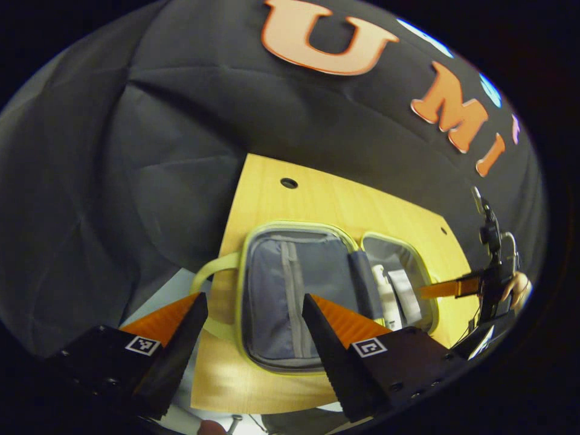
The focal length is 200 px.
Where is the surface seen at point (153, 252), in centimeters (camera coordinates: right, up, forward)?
(-62.9, -18.9, 72.1)

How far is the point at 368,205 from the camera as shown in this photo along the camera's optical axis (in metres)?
0.717

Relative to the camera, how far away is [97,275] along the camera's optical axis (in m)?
0.390

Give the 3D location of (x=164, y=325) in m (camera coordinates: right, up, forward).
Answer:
(-0.068, -0.070, 0.075)

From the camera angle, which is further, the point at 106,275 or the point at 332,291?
the point at 106,275

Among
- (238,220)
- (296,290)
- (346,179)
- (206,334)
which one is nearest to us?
(206,334)

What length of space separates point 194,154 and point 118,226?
1.305 feet

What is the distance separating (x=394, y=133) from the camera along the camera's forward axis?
1.708 ft

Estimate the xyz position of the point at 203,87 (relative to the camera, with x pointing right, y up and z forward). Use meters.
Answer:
(-0.212, 0.409, 0.376)

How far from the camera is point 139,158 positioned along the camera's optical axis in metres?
0.432

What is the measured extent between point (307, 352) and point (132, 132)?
2.302 ft

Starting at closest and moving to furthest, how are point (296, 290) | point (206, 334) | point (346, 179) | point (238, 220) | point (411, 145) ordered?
point (206, 334) → point (296, 290) → point (238, 220) → point (411, 145) → point (346, 179)

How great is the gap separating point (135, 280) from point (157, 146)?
69.8 cm

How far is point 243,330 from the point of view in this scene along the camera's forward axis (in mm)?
220

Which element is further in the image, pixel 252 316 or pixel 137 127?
pixel 137 127

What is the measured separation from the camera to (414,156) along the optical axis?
0.594m

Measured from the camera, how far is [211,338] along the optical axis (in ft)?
0.714

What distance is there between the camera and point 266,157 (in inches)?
27.91

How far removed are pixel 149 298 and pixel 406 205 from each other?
1.463 meters

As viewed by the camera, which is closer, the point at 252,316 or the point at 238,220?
the point at 252,316

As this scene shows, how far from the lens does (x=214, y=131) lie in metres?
0.537

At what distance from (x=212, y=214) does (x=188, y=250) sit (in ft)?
0.838

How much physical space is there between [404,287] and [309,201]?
39.7 cm
